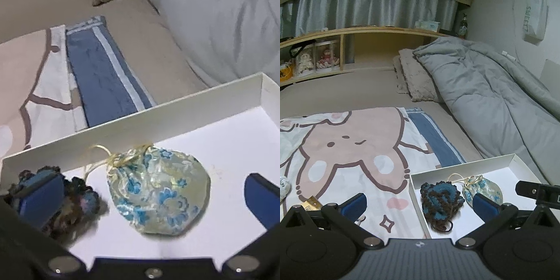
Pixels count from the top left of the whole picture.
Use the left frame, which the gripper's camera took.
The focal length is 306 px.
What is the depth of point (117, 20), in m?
0.59
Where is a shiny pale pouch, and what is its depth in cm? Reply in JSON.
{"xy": [162, 198], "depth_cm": 24.7}
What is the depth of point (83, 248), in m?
0.25
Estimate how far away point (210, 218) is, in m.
0.26
